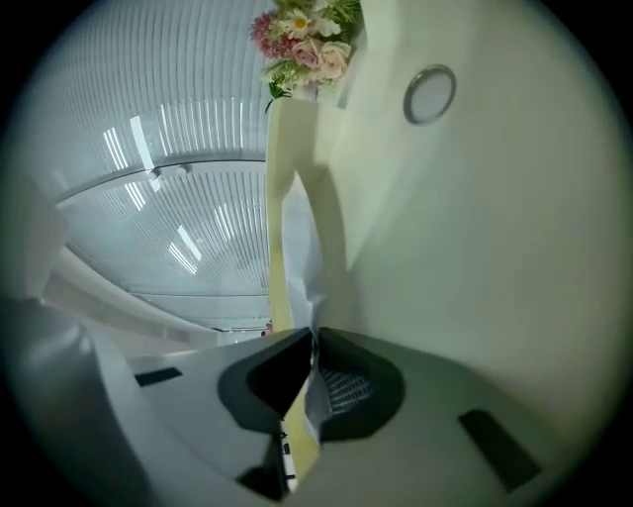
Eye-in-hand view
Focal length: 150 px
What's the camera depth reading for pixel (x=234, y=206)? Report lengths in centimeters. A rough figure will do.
Looks like 48 centimetres.
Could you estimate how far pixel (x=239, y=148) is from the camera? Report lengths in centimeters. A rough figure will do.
Pixel (x=239, y=148) sits about 34 centimetres away.
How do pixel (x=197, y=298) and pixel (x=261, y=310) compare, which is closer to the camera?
Looks like pixel (x=197, y=298).
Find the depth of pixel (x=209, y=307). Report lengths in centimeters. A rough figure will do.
About 136 centimetres from the camera.
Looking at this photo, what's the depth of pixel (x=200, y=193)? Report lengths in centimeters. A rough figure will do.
Close to 41 centimetres.
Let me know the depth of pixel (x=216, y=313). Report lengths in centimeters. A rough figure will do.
About 160 centimetres from the camera.
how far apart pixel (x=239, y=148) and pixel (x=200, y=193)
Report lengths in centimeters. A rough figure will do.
21 centimetres
